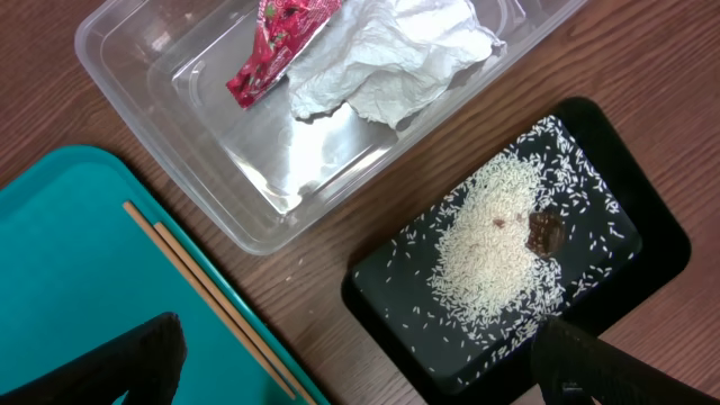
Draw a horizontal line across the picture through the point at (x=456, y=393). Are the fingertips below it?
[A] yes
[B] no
B

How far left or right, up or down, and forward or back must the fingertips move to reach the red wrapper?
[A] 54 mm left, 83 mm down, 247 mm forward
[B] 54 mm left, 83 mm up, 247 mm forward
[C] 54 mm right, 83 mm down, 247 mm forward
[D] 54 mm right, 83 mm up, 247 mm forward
B

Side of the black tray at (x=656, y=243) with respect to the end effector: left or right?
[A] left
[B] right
B

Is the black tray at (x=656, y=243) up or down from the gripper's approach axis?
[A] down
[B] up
A

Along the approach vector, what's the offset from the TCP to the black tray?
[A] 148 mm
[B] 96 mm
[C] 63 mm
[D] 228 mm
D

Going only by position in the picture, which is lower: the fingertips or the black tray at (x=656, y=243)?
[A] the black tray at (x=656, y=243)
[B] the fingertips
B

